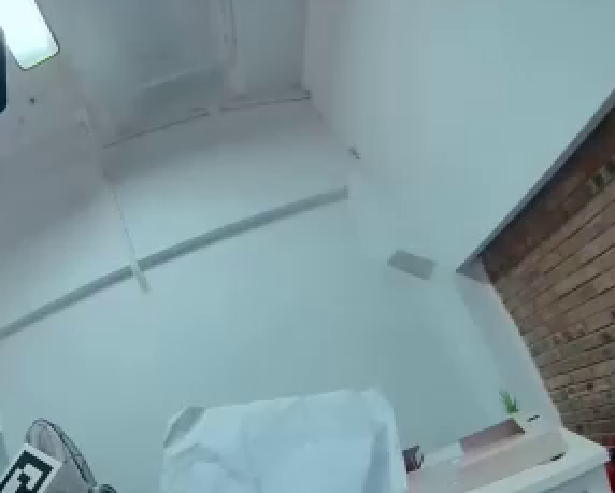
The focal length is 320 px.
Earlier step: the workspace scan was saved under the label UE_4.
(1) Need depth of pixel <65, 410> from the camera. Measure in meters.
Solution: 1.14 meters.
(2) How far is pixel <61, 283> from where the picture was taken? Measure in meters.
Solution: 1.45 meters.
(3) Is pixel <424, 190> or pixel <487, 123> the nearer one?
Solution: Pixel <487, 123>.
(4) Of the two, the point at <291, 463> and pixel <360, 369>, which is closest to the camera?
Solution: The point at <291, 463>.
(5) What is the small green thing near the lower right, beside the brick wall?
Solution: A small plant
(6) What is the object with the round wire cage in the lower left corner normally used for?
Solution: Blowing air to cool people
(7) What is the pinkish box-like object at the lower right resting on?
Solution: It is resting on a white counter or cabinet top.
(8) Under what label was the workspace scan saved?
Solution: The workspace scan was saved under the label UE_4.
